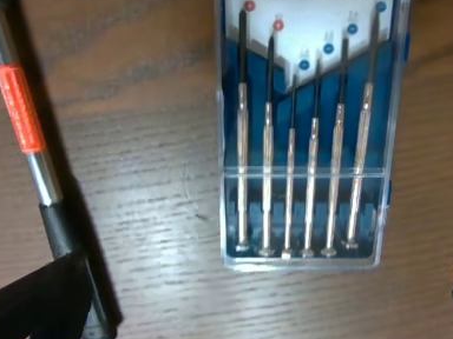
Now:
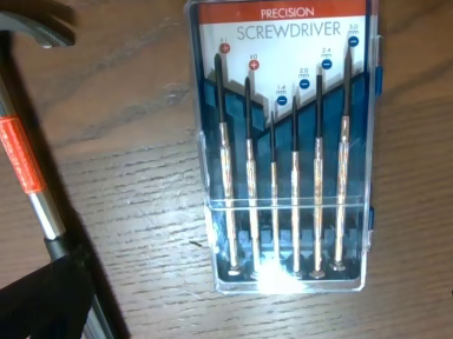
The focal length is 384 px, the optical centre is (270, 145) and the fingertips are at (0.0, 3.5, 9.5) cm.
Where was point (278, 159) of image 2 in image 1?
[297, 126]
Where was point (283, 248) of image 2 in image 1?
[295, 223]
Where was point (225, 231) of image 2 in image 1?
[237, 201]
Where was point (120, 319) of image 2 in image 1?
[114, 300]
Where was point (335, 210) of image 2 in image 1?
[352, 182]
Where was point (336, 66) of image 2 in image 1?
[362, 32]
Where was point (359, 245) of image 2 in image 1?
[374, 221]
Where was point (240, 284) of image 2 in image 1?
[248, 260]
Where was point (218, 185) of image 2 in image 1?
[232, 151]
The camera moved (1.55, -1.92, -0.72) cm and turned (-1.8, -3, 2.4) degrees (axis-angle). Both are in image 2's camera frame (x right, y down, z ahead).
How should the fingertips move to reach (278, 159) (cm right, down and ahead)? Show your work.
In image 1: (297, 126)
Lens distortion: small
With the camera's turn undone = (297, 126) rotated by (1.8, 3, -2.4) degrees = (316, 112)
Disparity in y = 112 - 159 = -47 px
Pixels from centre = 112 - 145 = -33 px
Depth = (focal length × move down - pixels from centre × move ahead) / disparity = (384 × (-1.92) - (-33) × (-0.72)) / (-47) = (-737.28 - 23.76) / (-47) = -761.04 / (-47) = 16.2 cm
Right of the camera = (x - centre x) × depth / focal length = (278 - 270) × 16.2 / 384 = 0.3 cm
Down from the camera = (y - centre y) × depth / focal length = (159 - 145) × 16.2 / 384 = 0.6 cm
Offset = (right, down, depth) - fingertips = (0.3, 0.6, 16.2) - (0.0, 3.5, 9.5) = (0.3, -2.9, 6.7) cm
Is that point where the fingertips would close? no
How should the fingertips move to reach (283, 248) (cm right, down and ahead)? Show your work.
In image 1: (295, 223)
Lens distortion: small
With the camera's turn undone = (295, 223) rotated by (1.8, 3, -2.4) degrees = (318, 209)
Disparity in y = 209 - 248 = -39 px
Pixels from centre = 209 - 145 = 64 px
Depth = (focal length × move down - pixels from centre × move ahead) / disparity = (384 × (-1.92) - 64 × (-0.72)) / (-39) = (-737.28 - (-46.08)) / (-39) = -691.2 / (-39) = 17.7 cm
Right of the camera = (x - centre x) × depth / focal length = (283 - 270) × 17.7 / 384 = 0.6 cm
Down from the camera = (y - centre y) × depth / focal length = (248 - 145) × 17.7 / 384 = 4.7 cm
Offset = (right, down, depth) - fingertips = (0.6, 4.7, 17.7) - (0.0, 3.5, 9.5) = (0.6, 1.2, 8.2) cm
Is that point where the fingertips would close? no
